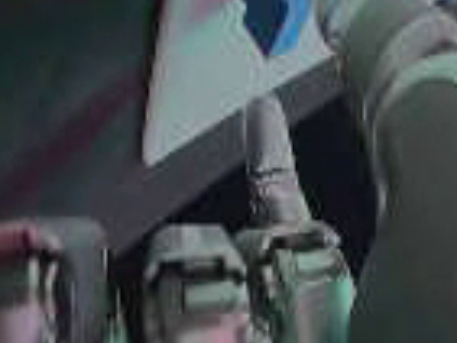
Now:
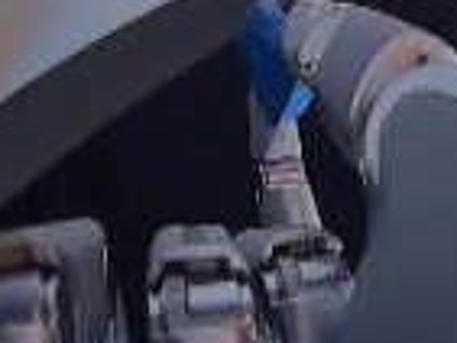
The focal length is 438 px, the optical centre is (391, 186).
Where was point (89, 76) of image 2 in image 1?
[212, 142]
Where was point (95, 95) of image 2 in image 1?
[211, 159]
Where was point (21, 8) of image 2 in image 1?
[196, 83]
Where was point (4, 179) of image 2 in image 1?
[127, 232]
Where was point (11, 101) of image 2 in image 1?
[155, 162]
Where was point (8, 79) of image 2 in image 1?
[166, 142]
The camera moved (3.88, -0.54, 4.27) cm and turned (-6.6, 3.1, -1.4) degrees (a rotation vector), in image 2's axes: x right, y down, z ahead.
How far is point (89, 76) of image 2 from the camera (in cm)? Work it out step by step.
Same point in image 1: (212, 142)
Lens distortion: too large to triangulate
Estimated depth ≈ 19.3 cm
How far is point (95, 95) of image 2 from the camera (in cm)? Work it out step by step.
Same point in image 1: (211, 159)
Lens distortion: too large to triangulate
Estimated depth ≈ 21.4 cm
